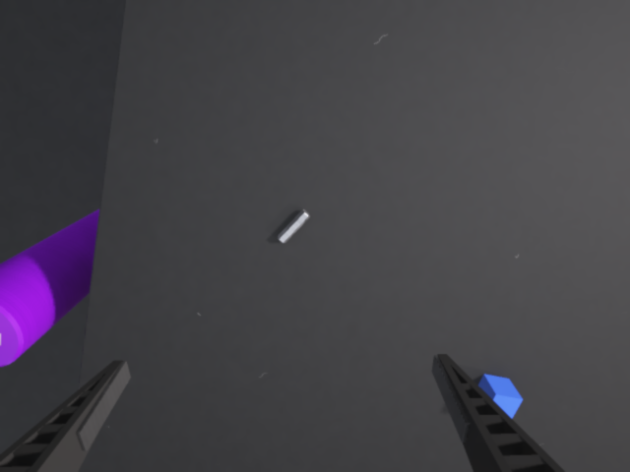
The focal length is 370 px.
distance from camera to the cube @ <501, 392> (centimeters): 39
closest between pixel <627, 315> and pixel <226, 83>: pixel <226, 83>
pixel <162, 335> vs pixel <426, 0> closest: pixel <426, 0>
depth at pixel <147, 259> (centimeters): 36
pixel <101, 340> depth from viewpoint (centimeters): 39
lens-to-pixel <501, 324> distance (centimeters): 39
